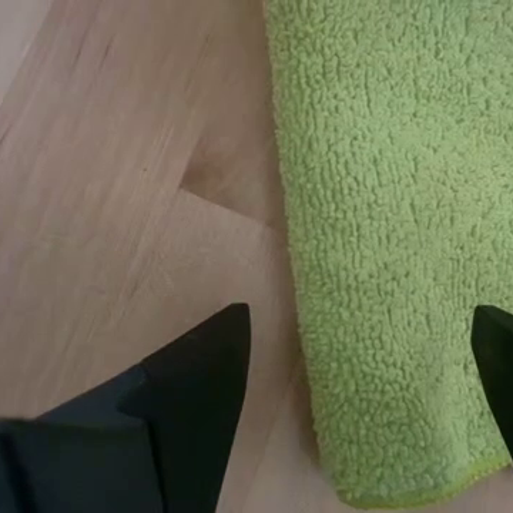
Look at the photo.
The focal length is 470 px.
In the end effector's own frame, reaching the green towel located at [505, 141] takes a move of 51mm to the right, 38mm up and 53mm forward.
